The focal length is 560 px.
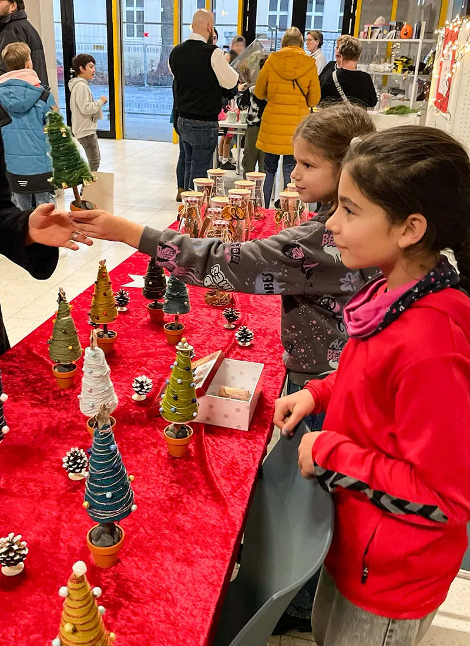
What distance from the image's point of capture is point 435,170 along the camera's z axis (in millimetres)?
910

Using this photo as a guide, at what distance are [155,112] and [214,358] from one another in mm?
14177

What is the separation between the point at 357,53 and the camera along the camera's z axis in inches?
216

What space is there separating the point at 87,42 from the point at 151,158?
3668 millimetres

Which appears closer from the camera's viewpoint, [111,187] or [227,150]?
[111,187]

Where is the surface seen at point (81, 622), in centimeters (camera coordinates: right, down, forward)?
(-21, 41, 78)

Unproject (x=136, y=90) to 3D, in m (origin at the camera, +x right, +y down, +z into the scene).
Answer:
(-2.18, -5.17, 12.47)

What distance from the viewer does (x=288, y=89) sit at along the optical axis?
535 cm

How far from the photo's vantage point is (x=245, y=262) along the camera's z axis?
4.72 feet

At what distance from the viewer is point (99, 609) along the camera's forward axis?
2.65 ft

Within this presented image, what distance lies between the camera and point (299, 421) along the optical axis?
1217mm

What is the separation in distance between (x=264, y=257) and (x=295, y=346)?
0.35 meters

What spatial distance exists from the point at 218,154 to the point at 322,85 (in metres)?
3.07

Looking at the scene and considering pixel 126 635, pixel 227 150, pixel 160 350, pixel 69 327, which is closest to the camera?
pixel 126 635

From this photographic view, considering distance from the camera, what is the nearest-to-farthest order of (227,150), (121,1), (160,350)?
1. (160,350)
2. (227,150)
3. (121,1)

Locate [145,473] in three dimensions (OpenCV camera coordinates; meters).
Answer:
(-0.20, 0.33, 1.24)

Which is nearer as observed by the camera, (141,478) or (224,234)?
(141,478)

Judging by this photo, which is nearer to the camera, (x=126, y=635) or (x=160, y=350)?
(x=126, y=635)

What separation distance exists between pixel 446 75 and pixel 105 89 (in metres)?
8.44

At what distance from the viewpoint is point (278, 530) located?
1.14 meters

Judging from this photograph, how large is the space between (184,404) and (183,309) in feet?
2.02

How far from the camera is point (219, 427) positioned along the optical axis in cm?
143

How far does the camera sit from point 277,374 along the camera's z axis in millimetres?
1710
